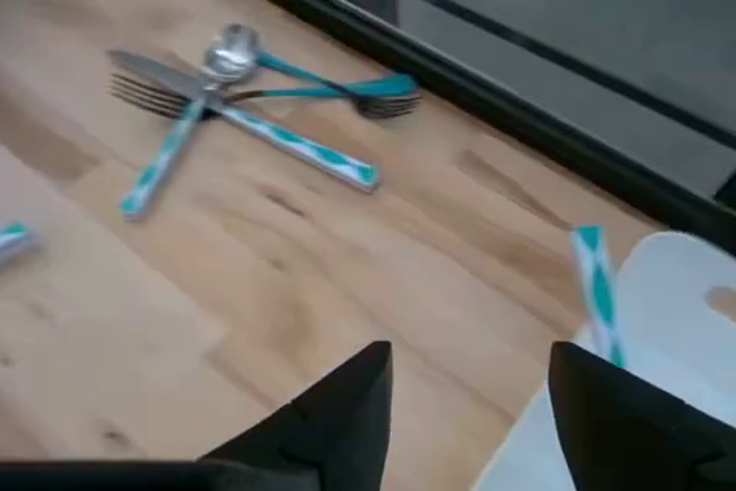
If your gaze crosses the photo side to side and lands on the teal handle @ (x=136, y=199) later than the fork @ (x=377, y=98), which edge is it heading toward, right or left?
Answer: left
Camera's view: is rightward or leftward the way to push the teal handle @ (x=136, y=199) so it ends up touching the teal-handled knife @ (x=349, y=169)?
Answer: rightward
